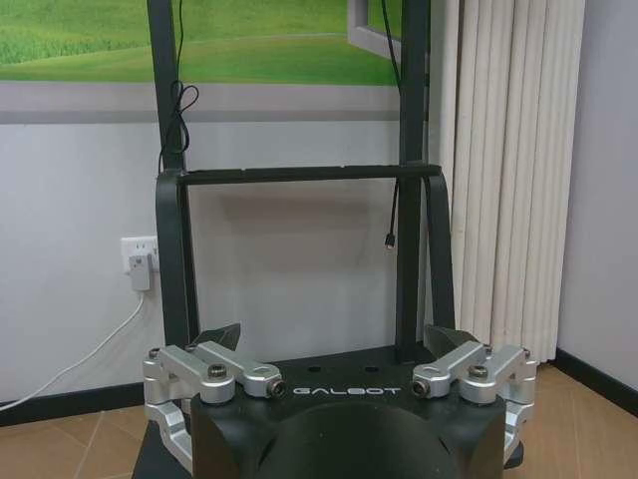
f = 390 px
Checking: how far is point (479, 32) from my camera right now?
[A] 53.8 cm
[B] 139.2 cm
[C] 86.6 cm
C

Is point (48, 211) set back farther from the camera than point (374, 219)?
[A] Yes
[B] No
B

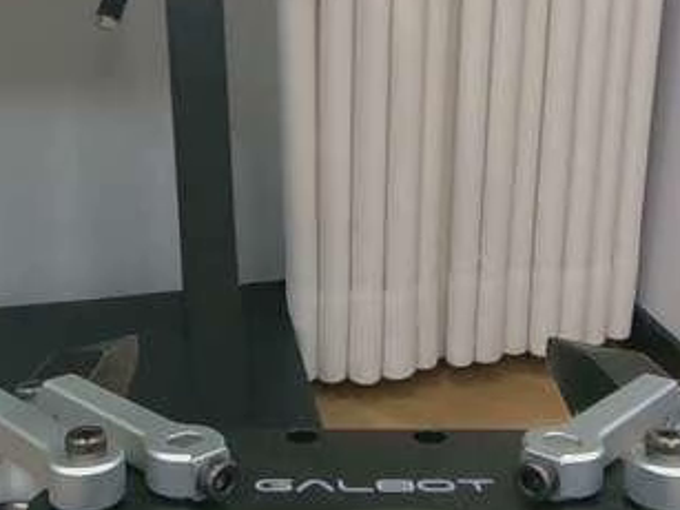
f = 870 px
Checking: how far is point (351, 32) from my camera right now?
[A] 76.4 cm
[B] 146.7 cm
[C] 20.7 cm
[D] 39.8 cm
A

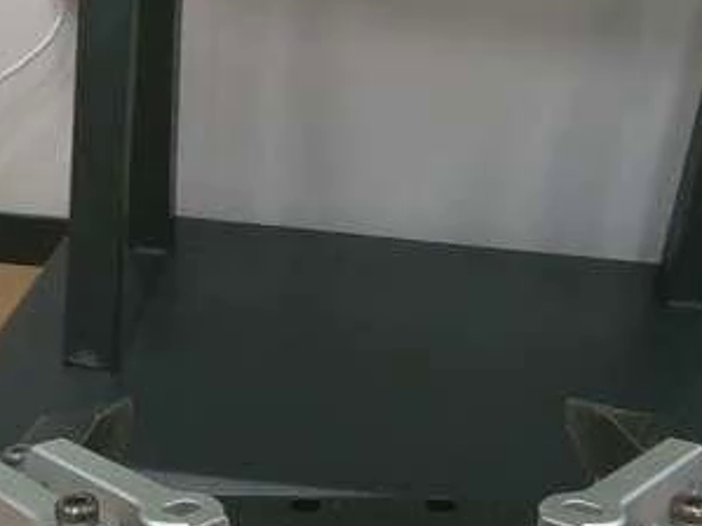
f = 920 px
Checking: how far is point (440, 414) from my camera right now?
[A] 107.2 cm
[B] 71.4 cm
B

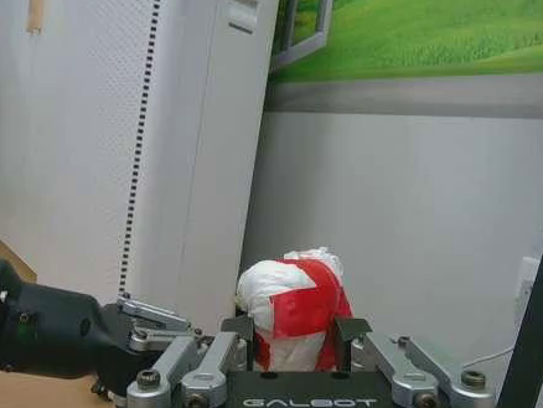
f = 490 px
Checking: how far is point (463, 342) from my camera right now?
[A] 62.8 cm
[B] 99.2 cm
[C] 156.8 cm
B

